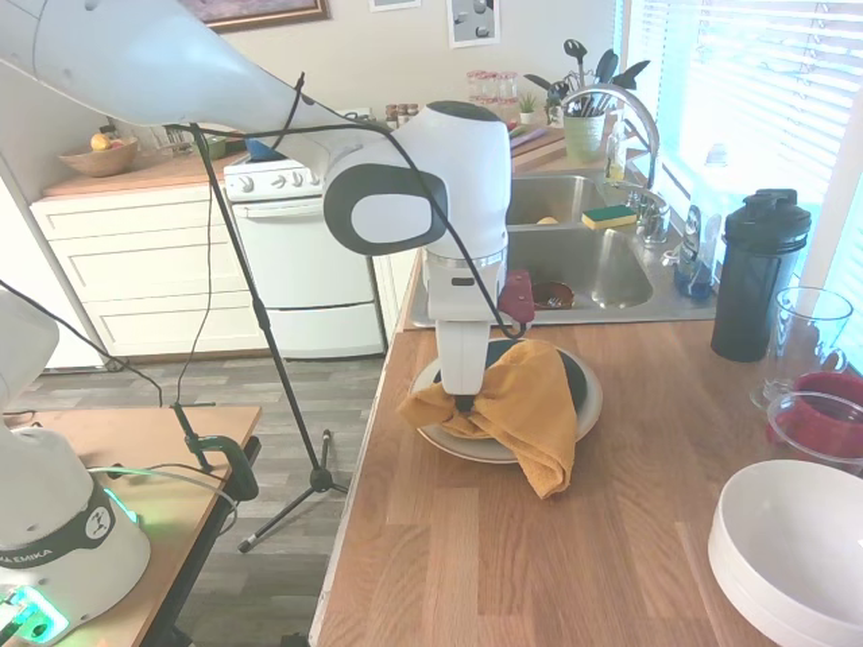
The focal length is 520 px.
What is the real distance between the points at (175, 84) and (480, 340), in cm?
32.4
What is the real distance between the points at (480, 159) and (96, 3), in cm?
29.4
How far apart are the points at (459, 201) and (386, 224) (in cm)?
6.9
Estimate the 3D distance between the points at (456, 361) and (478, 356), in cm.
2.1
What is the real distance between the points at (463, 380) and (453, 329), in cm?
5.3
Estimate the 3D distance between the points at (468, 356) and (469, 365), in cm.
1.0
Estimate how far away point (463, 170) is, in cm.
45.3
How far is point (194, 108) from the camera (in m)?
0.436
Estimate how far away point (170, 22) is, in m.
0.376
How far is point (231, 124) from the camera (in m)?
0.497
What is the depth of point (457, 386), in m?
0.509
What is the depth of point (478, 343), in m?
0.488
